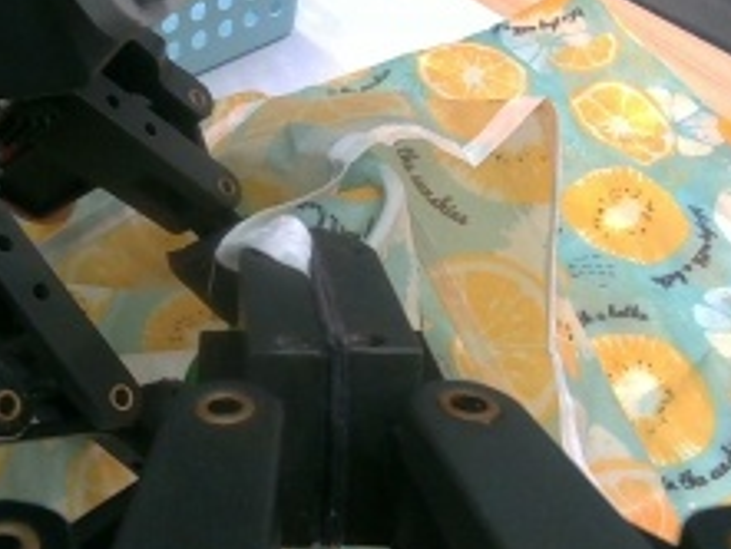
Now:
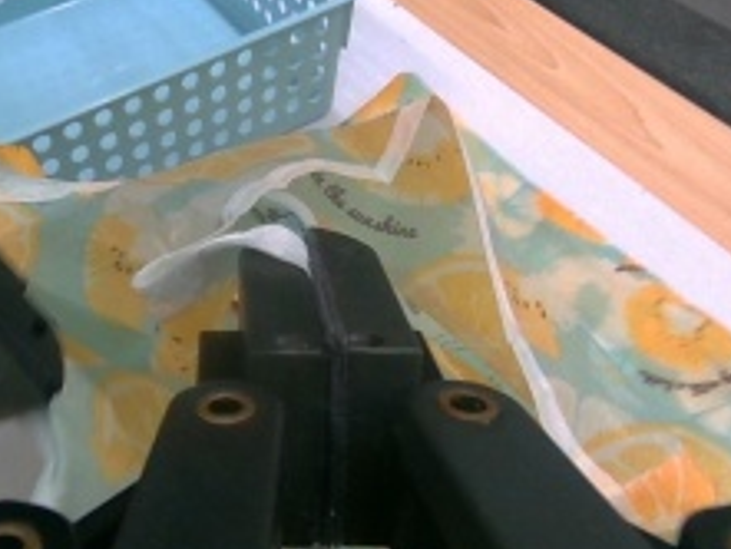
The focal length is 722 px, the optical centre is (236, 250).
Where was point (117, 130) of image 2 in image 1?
hidden
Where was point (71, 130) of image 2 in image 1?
out of view
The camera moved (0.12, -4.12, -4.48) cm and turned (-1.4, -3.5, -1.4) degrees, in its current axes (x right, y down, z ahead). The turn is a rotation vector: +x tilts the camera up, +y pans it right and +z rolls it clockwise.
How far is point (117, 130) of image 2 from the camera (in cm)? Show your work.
In image 1: hidden, so can't triangulate
Depth ≈ 32.9 cm
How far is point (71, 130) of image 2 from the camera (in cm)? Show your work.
In image 1: out of view, so can't triangulate
Depth ≈ 31.4 cm
